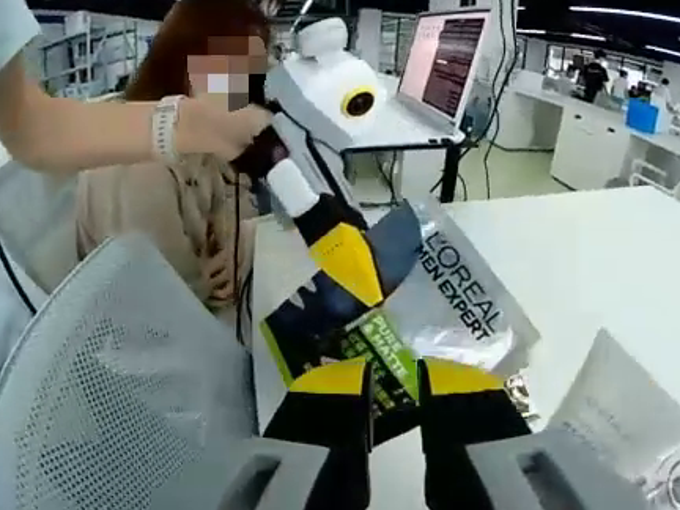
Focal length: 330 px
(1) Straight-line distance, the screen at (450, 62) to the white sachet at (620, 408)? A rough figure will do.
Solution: 24 inches.
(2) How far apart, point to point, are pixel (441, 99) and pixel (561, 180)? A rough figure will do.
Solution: 102 inches.
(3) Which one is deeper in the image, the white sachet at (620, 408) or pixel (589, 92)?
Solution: Pixel (589, 92).
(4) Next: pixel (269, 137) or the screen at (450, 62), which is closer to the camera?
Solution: Pixel (269, 137).
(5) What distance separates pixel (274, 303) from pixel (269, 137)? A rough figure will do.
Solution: 9 inches.
